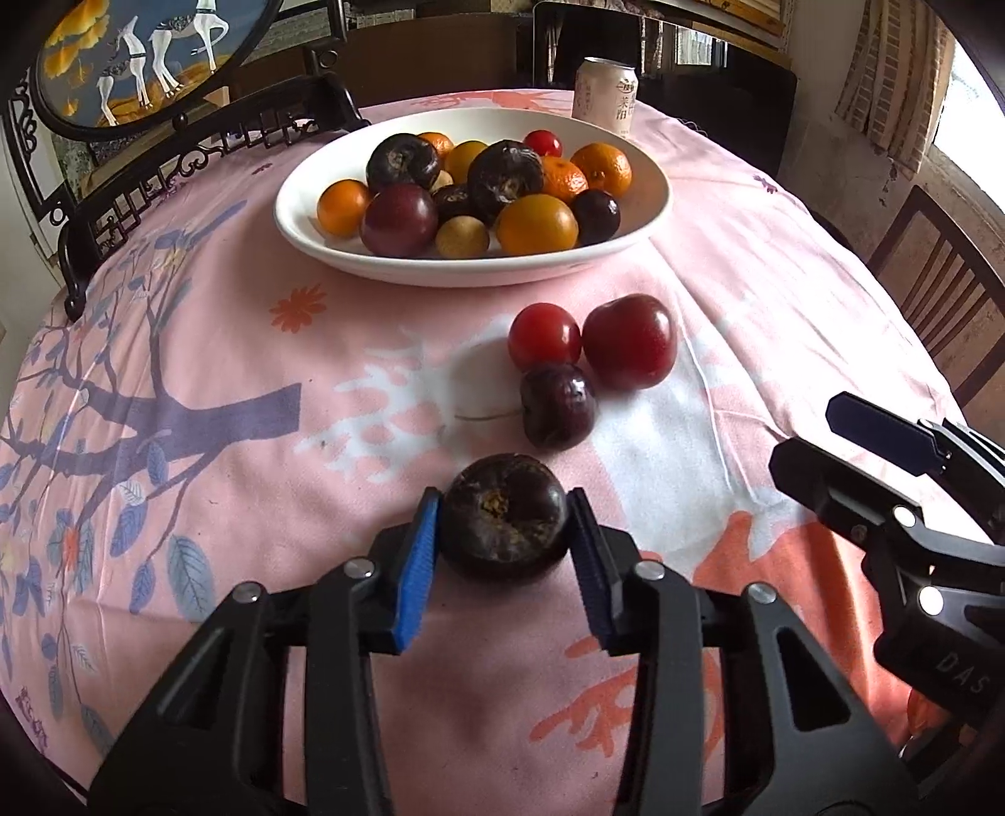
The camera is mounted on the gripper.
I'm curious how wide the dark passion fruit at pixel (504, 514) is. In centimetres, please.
3.7 centimetres wide.
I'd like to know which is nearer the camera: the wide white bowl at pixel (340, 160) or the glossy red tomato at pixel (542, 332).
The glossy red tomato is the nearer one.
